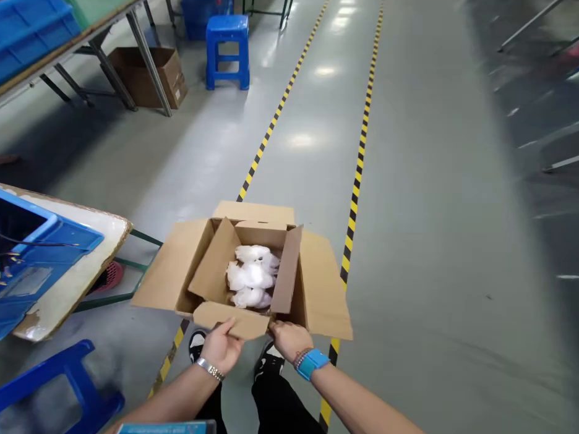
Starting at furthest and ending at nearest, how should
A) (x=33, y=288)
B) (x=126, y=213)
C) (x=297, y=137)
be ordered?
1. (x=297, y=137)
2. (x=126, y=213)
3. (x=33, y=288)

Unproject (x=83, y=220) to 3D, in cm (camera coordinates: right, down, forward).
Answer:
(-56.9, 1.5, 40.2)

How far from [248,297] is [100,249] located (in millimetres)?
462

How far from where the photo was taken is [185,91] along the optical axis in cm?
147.1

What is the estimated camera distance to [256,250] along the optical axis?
0.70 metres

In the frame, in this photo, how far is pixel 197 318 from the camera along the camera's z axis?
1.274 ft

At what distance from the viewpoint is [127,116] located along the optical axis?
4.248 feet

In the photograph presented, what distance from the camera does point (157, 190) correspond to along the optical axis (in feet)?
3.64

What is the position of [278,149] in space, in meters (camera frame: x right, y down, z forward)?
(-0.081, -0.639, 1.449)

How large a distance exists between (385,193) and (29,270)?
5.814 ft

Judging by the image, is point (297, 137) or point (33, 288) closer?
point (33, 288)

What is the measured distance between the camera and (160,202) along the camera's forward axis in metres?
1.07

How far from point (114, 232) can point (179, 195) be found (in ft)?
2.59

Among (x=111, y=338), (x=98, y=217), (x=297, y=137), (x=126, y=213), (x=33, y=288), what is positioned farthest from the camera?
(x=297, y=137)

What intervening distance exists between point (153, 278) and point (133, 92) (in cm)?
197.5

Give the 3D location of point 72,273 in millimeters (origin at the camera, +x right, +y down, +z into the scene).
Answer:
(-531, 194, 347)

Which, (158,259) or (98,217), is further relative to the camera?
(158,259)

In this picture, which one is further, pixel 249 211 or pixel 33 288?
pixel 249 211

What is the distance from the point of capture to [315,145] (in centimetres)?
153.9

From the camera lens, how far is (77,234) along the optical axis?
1.056 feet

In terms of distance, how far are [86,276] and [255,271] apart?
0.46 meters

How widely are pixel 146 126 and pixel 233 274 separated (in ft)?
5.61

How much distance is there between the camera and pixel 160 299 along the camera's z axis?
491 mm
